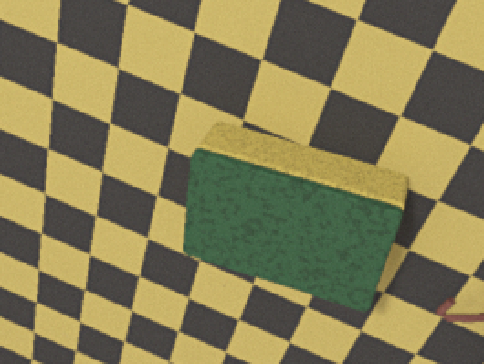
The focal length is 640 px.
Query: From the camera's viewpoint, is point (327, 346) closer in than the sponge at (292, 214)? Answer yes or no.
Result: no
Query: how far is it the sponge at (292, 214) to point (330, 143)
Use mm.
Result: roughly 40 millimeters
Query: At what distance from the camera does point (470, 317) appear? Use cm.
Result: That's 33 centimeters.
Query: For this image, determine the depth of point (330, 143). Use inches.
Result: Its depth is about 12 inches.
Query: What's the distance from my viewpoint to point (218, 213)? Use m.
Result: Close to 0.30 meters.
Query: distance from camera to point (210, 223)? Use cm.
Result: I'd estimate 31 centimeters.
